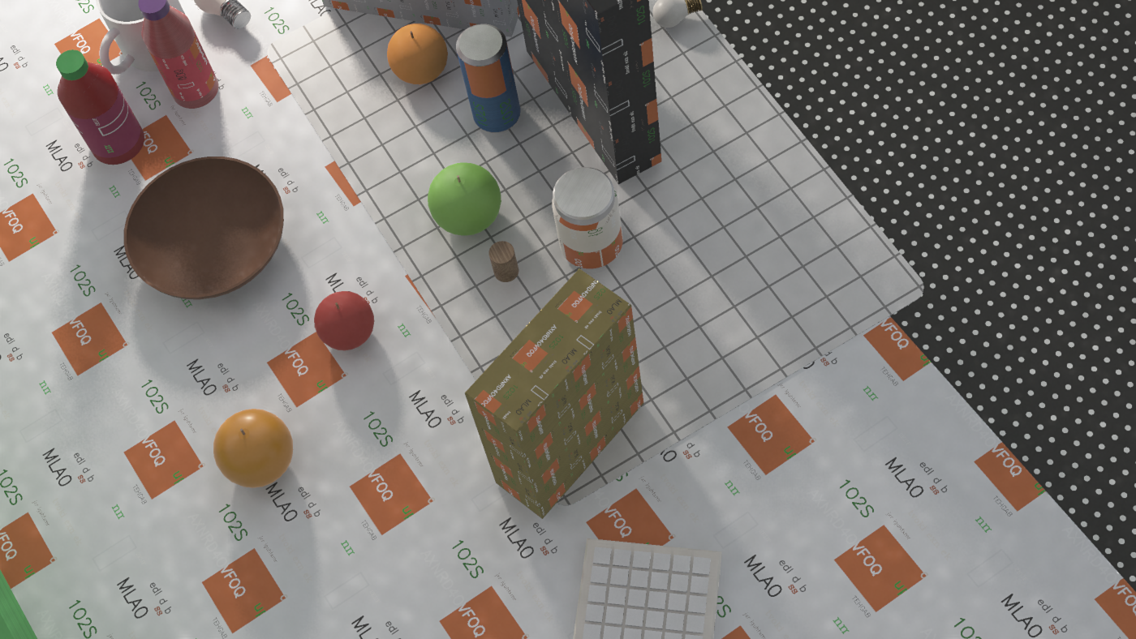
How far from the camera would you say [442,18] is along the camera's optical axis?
1.96 metres

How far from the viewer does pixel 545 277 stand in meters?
1.81

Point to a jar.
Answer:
(587,217)

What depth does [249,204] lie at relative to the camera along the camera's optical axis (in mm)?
1874

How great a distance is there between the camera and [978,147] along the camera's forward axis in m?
2.91

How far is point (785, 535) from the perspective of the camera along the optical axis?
1659 mm

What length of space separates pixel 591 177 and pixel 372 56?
36.7cm

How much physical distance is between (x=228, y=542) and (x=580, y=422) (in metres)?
0.38

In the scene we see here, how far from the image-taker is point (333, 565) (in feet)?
5.54

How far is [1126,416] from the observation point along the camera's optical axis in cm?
267.1

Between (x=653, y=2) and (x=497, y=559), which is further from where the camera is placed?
(x=653, y=2)

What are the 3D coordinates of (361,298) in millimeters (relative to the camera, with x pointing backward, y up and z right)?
(-1769, 21, -211)

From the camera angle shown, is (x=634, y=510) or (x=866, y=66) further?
(x=866, y=66)

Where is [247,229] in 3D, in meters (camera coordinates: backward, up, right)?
(-1.866, 0.097, -0.346)

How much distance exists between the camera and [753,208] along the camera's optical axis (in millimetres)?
1824

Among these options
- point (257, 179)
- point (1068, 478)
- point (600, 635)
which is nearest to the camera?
point (600, 635)

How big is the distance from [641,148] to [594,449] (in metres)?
0.34

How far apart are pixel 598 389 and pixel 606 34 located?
33.3 cm
